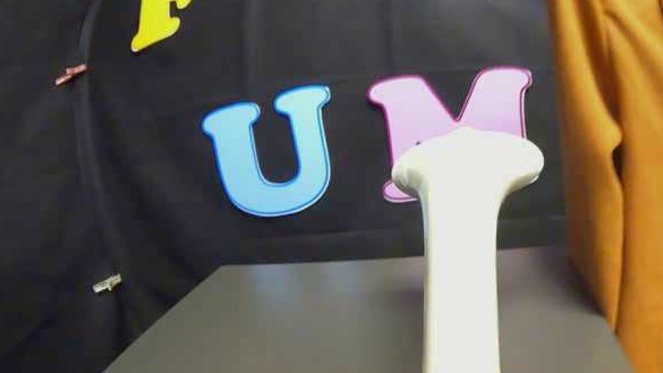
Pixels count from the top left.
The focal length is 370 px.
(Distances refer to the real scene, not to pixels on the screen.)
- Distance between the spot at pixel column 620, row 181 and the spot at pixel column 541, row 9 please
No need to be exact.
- 717 mm
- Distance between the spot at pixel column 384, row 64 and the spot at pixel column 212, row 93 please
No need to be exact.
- 436 mm
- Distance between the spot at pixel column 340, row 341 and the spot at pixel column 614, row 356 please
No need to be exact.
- 256 mm
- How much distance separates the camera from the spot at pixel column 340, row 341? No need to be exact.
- 337 mm
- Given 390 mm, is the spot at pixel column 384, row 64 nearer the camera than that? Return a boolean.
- false
